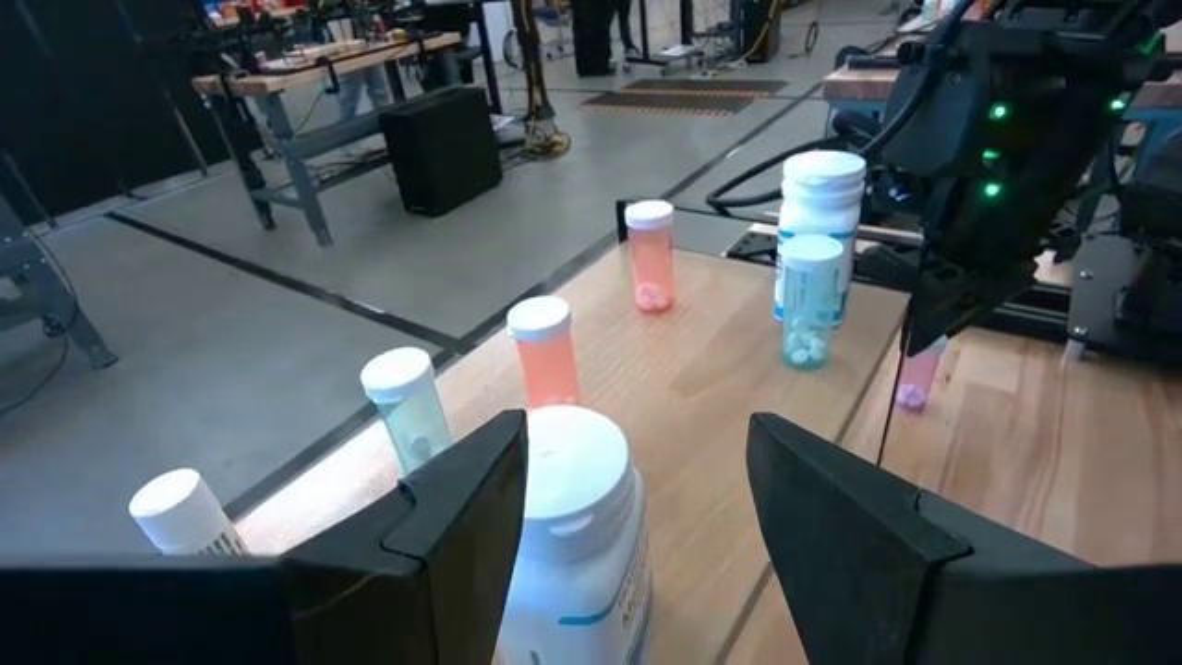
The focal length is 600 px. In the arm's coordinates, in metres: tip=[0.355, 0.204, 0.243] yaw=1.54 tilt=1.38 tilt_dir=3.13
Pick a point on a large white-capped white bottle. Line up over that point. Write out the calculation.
Large white-capped white bottle: at (577, 508)
Spot straight below the gripper: below the picture
Error right in the picture ≈ -0.017 m
Error up in the picture ≈ 0.009 m
Picture right, in the arm's axes = (cos(yaw), sin(yaw)) = (cos(1.54), sin(1.54)) = (0.031, 1.000)
Picture up, in the arm's axes = (-sin(yaw), cos(yaw)) = (-1.000, 0.031)
Move = error right * picture right + error up * picture up = -0.017 * (0.031, 1.000) + 0.009 * (-1.000, 0.031) = (-0.010, -0.017) m
Target = tip + move = (0.355, 0.204) + (-0.010, -0.017) = (0.345, 0.187) m
Distance to move = sqrt((-0.010)^2 + (-0.017)^2) = 0.01972 m
Lined up to begin with (within 0.02 m)? 0.01972 < 0.02, so yes
